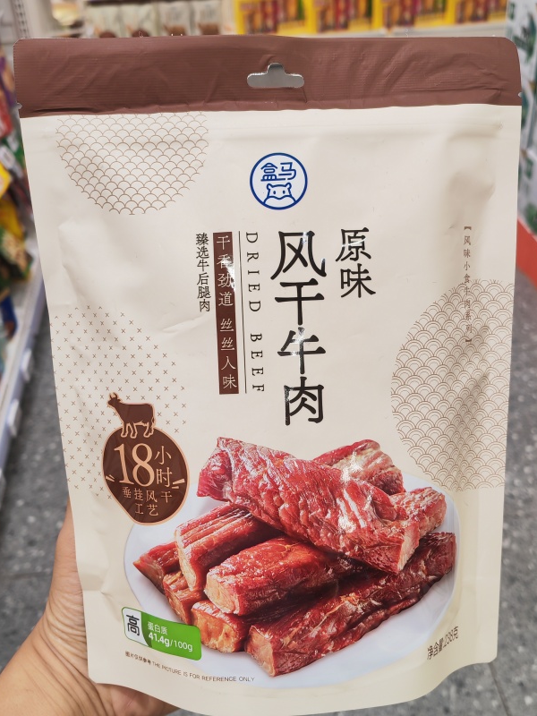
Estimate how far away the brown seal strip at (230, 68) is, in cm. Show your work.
Edge pixels: (16, 77), (520, 68)
Physical span ~ 20.7 cm
Span in the image = sqrt((520 - 16)**2 + (77 - 68)**2) = 504 px
Focal length ~ 740 px
Distance from the camera = focal length * physical span / span in the image = 740 * 20.7 / 504 = 30.4 cm
